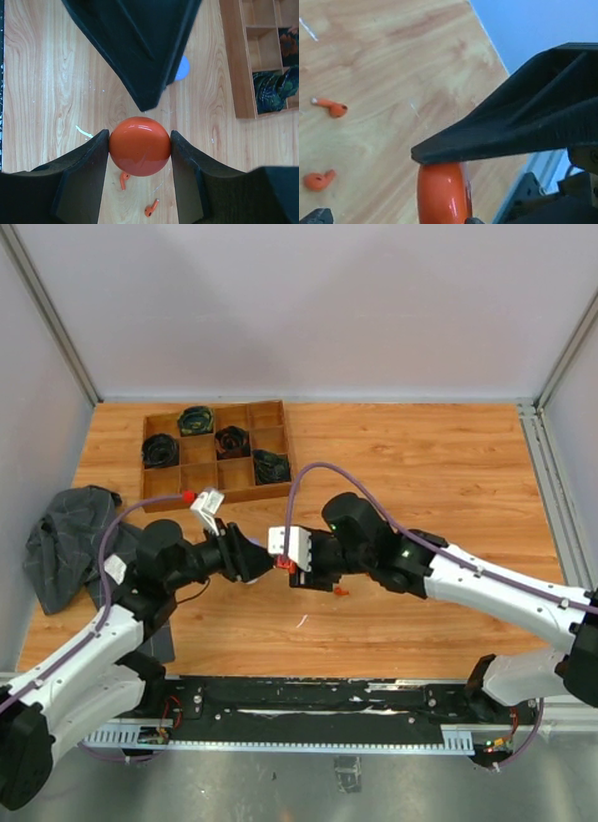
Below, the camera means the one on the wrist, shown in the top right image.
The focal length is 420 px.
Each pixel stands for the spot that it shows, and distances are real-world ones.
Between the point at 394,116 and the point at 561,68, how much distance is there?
279 millimetres

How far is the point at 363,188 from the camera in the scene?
371 mm

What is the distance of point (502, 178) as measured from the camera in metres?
0.587

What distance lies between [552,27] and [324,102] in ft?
1.711

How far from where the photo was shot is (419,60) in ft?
1.742

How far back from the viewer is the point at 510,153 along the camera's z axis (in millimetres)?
156

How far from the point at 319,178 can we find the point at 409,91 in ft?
0.626

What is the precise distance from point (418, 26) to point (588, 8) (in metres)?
0.332

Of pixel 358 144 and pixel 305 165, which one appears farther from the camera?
pixel 358 144

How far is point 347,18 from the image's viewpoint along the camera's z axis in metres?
0.449

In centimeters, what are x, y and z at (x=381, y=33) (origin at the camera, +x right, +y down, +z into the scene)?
(-7.8, -8.9, 48.9)

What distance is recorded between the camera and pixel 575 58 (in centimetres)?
18.3

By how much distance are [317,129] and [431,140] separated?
0.211 metres

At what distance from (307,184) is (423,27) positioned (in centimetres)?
31.2

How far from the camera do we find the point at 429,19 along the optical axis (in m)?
0.592

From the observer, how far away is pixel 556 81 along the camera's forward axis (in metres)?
0.174

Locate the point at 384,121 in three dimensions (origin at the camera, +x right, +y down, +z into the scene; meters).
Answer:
(-0.068, 0.010, 0.431)

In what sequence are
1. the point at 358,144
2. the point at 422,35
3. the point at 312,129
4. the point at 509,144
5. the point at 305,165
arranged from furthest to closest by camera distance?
the point at 422,35, the point at 358,144, the point at 312,129, the point at 305,165, the point at 509,144

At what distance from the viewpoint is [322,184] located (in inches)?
12.69

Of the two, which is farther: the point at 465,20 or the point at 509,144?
the point at 465,20

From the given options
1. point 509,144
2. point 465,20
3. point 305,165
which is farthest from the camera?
point 465,20

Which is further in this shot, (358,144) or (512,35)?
(512,35)

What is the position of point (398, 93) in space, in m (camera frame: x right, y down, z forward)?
(-0.056, -0.020, 0.469)
